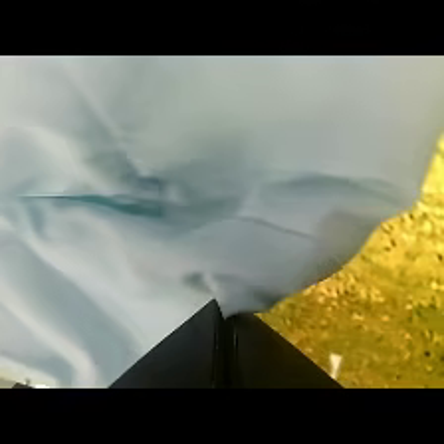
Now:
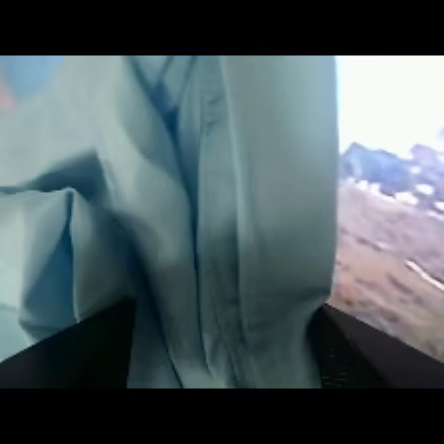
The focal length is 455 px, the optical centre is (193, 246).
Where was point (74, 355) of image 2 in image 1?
on the gripper
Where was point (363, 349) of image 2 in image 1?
on the gripper
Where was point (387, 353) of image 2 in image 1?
on the gripper
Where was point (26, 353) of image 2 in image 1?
on the gripper
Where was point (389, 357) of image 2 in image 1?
on the gripper
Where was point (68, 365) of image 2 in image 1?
on the gripper
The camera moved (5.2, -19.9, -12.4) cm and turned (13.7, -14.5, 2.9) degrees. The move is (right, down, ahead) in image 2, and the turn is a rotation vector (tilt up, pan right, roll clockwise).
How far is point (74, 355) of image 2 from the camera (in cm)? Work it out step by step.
In image 1: it moves with the camera, so can't triangulate
Estimated depth ~ 11.6 cm
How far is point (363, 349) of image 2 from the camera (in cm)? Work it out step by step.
In image 1: it moves with the camera, so can't triangulate
Estimated depth ~ 12.1 cm
